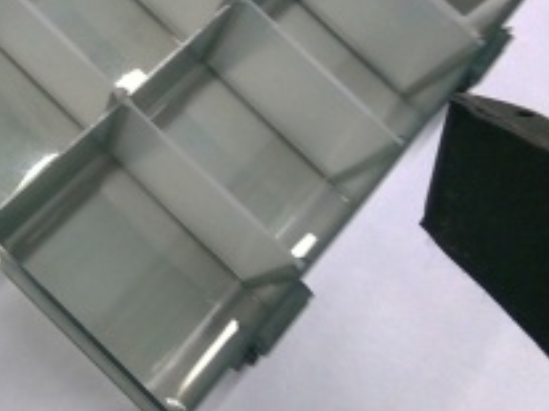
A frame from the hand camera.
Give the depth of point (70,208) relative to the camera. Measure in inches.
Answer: around 6.7 inches
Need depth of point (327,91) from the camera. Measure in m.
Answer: around 0.171 metres
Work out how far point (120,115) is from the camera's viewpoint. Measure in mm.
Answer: around 149 millimetres
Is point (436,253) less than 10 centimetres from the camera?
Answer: no
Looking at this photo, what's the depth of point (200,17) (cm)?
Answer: around 18.1 centimetres
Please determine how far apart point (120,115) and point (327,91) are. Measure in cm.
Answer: around 6.1 centimetres
